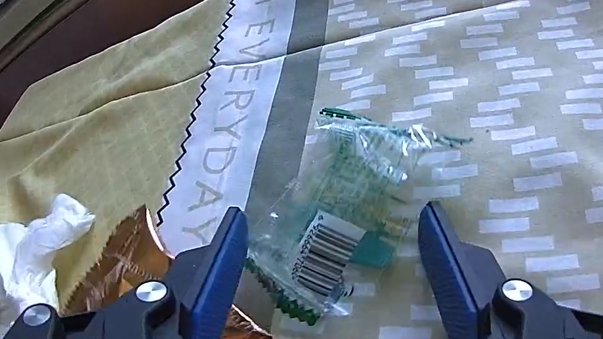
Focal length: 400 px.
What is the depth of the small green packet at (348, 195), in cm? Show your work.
True size ≈ 7.5 cm
Opposite edges: (276, 305), (394, 126)
Size in pixels = sqrt((394 - 276)^2 + (305 - 126)^2) = 214 px
Distance = focal length * true size / size in pixels = 400 * 7.5 / 214 = 14.0 cm
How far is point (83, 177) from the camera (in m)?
0.227
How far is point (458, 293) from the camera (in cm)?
8.1
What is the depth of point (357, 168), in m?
0.136
